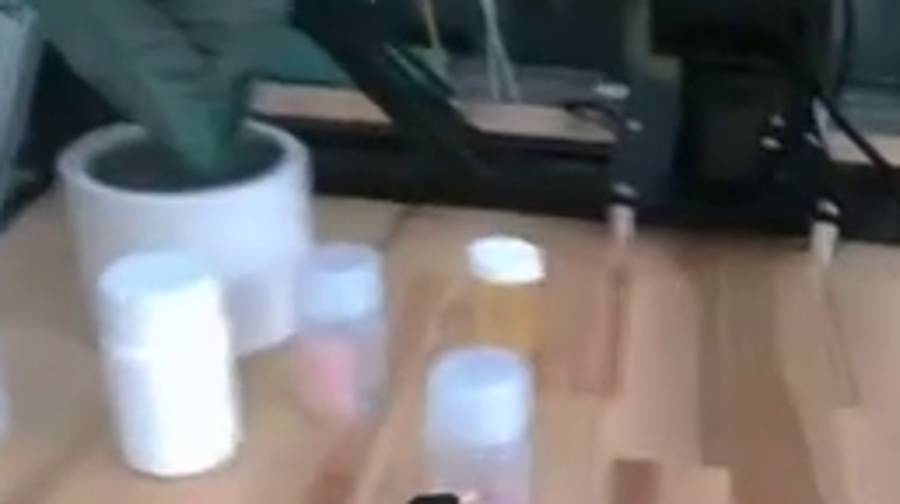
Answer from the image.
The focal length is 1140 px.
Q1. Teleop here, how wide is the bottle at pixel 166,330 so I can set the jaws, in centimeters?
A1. Roughly 4.1 cm.

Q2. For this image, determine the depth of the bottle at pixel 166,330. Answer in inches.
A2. Roughly 14.6 in.

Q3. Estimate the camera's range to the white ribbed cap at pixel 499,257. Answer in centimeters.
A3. Roughly 43.1 cm.

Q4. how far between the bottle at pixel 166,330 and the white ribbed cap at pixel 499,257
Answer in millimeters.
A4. Roughly 123 mm.

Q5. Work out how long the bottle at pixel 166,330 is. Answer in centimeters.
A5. Roughly 7.8 cm.

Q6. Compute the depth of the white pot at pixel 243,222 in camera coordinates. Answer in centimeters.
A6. Roughly 44.3 cm.

